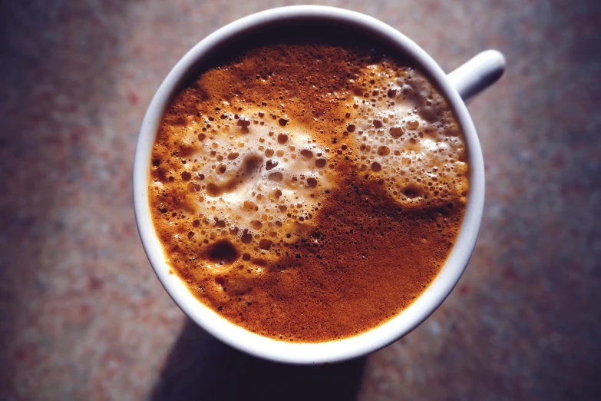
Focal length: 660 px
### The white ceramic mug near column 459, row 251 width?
Around 8.5 centimeters, I'd say.

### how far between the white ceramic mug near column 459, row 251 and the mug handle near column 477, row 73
My estimate is 4.4 centimeters.

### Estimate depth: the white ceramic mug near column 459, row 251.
About 15.9 centimeters from the camera.

